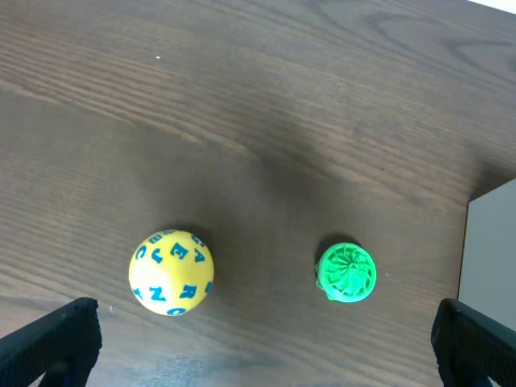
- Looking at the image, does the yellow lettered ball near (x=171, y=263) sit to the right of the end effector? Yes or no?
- No
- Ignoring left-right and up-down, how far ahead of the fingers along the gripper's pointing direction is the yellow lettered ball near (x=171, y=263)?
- 13.4 cm
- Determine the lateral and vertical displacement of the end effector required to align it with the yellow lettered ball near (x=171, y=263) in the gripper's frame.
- Left 6.4 cm, down 8.4 cm
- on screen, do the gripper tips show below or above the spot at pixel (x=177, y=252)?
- Below
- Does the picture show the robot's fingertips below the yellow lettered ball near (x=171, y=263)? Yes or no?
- Yes
